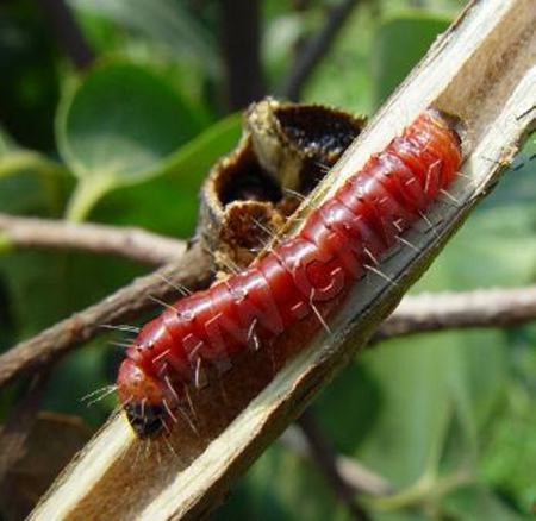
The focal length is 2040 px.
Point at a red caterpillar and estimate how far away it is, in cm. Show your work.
Pixel: (290, 274)
Endpoints: (123, 405), (459, 138)
Apparent size = √((459 - 123)² + (405 - 138)²) = 429 px
Physical size ≈ 3.3 cm
Depth = focal length · physical size / apparent size = 2040 · 3.3 / 429 = 15.7 cm
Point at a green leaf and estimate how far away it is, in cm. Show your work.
Pixel: (119, 130)
Endpoints: (68, 213), (164, 81)
Apparent size = √((164 - 68)² + (213 - 81)²) = 163 px
Physical size ≈ 1.8 cm
Depth = focal length · physical size / apparent size = 2040 · 1.8 / 163 = 22.5 cm
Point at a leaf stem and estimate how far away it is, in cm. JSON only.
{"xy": [87, 195], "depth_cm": 21.3}
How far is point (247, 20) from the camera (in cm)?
24.3
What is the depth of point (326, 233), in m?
0.156
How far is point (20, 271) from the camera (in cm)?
22.0
